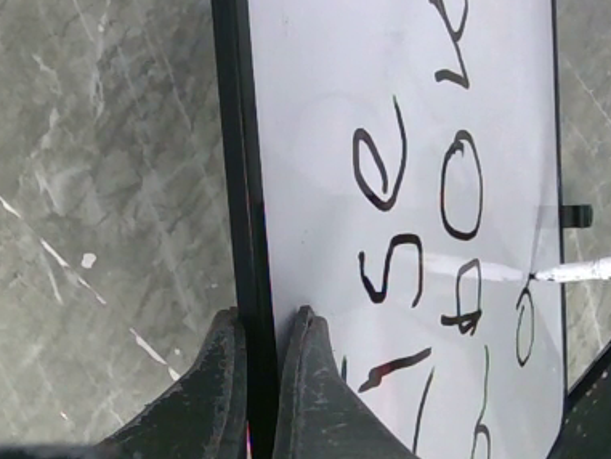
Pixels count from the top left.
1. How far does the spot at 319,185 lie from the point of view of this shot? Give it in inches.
6.1 inches
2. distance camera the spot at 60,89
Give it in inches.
12.2 inches
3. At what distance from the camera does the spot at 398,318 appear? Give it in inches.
7.8 inches
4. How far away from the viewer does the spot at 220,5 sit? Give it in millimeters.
132 millimeters
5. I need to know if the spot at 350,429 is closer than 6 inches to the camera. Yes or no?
yes
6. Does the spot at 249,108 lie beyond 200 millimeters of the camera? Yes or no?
no
